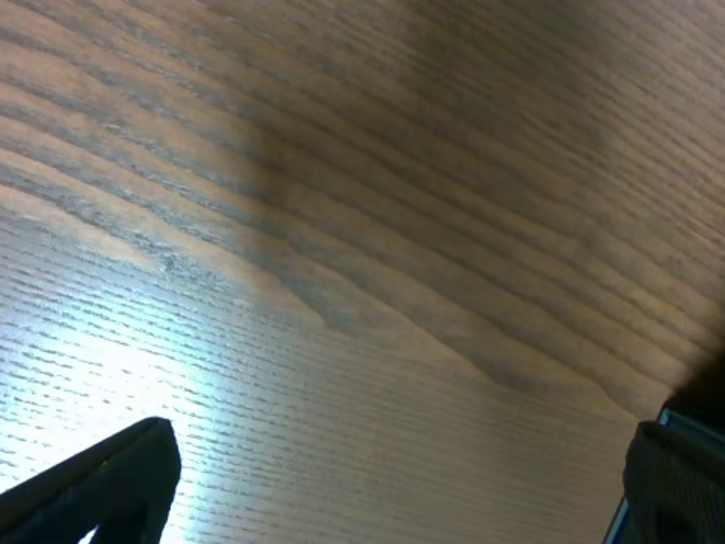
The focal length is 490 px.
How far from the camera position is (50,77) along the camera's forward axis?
0.532ft

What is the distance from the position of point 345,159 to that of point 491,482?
154mm

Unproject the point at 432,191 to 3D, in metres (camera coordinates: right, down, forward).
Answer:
(0.028, -0.032, 0.190)

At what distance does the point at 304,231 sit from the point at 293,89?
5.0 cm

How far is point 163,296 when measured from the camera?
179 millimetres

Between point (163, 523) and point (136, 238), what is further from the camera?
point (136, 238)

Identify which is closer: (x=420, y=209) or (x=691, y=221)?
(x=420, y=209)

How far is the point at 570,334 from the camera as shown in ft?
0.695

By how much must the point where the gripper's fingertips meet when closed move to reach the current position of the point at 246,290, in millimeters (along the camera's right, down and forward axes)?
(-48, -27, 88)

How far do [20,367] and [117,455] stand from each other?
12.2 centimetres

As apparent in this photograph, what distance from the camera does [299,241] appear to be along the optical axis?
18.4 cm

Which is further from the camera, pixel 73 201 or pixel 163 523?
pixel 73 201

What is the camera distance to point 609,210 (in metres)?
0.206

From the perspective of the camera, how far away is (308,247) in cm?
18.5

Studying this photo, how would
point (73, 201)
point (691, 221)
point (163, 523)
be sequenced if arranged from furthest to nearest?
point (691, 221), point (73, 201), point (163, 523)

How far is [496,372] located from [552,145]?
3.86 inches

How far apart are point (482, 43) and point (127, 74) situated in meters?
0.127

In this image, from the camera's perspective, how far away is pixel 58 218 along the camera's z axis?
0.169m

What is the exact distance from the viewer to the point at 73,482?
0.230 feet

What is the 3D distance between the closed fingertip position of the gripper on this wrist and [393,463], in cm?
12.0

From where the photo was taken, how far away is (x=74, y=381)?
17.8 centimetres

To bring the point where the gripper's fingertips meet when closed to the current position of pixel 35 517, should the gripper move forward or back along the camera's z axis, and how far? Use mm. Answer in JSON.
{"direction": "back", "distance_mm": 32}

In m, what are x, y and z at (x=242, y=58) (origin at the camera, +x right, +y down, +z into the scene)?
(-0.041, -0.073, 0.171)

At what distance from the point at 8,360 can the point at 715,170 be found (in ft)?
0.967

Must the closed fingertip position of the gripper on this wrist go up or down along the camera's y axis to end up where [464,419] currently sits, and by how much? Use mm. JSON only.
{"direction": "down", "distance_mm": 30}

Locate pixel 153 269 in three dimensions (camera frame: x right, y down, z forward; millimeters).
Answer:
(-73, -1, 177)

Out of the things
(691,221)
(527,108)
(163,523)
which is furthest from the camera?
(691,221)
